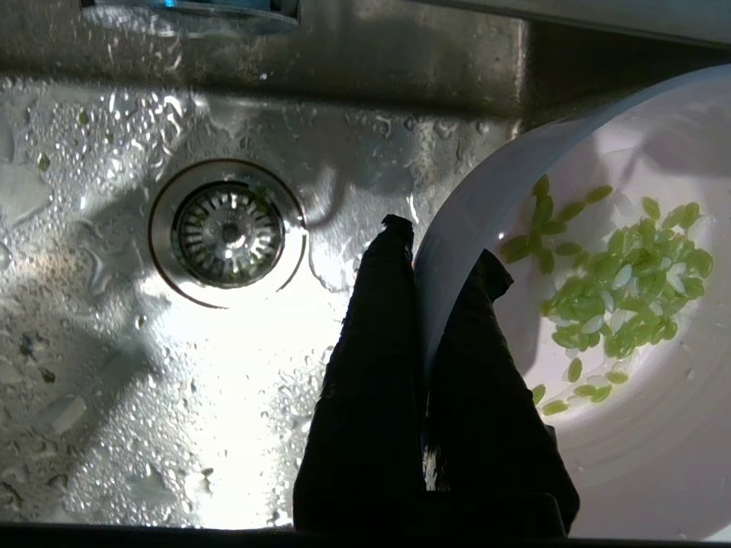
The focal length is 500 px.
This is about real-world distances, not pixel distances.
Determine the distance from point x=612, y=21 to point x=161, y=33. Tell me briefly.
It comes to 27.7 cm.
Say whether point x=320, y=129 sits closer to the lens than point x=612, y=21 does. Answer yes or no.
no
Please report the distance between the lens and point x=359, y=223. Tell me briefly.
Around 40.0 cm.
